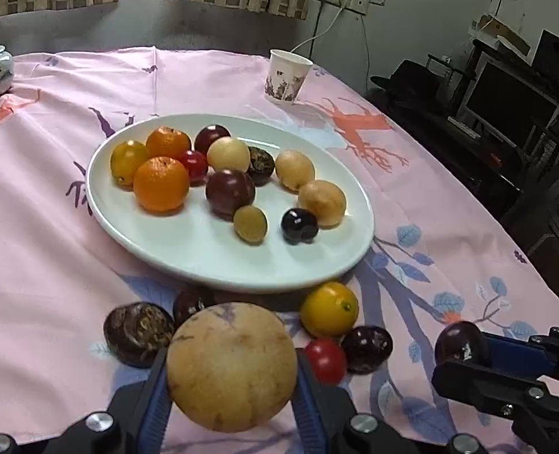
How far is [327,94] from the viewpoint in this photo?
0.641 meters

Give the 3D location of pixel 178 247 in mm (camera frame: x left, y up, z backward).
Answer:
(75, -15, -253)

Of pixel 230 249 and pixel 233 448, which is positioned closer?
pixel 233 448

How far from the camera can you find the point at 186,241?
262mm

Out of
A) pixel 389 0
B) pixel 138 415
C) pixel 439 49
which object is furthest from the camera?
pixel 439 49

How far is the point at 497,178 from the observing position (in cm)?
93.2

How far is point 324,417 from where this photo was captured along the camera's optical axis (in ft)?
0.265

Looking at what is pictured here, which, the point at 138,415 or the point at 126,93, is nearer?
the point at 138,415

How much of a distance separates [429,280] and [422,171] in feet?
0.735

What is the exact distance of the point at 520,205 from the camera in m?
0.790

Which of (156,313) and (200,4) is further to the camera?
(200,4)

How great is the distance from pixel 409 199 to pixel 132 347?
14.06 inches

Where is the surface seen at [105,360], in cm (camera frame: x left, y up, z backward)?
(10.0, -7.7, -17.6)

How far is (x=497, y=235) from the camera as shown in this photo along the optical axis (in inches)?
16.74

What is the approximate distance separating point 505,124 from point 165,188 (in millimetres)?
1542

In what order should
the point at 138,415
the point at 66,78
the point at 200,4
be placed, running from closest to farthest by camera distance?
the point at 138,415 → the point at 66,78 → the point at 200,4

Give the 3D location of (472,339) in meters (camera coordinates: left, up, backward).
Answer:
(-0.089, -0.047, -0.136)

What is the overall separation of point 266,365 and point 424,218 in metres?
0.342

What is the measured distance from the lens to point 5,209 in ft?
0.782

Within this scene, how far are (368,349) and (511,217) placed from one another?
0.820 m

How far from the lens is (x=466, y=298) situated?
0.309 metres

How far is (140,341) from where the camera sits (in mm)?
174

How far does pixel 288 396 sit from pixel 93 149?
341mm
